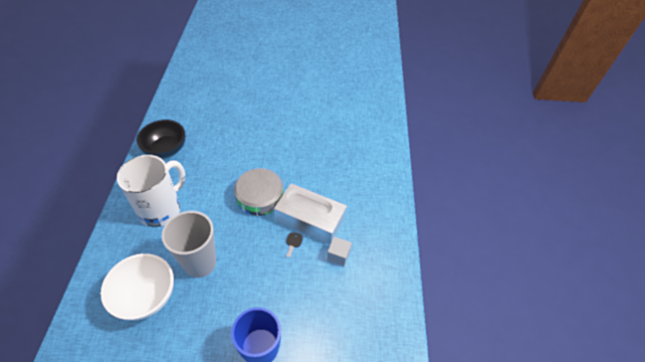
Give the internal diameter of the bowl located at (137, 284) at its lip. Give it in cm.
roughly 9.3 cm
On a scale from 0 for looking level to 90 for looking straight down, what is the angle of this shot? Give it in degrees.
roughly 51 degrees
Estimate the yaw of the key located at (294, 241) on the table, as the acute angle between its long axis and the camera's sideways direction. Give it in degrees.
roughly 74 degrees
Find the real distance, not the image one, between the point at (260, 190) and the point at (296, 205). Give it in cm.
roughly 7.0 cm
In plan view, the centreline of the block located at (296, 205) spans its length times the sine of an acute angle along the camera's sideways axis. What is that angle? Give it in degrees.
roughly 68 degrees
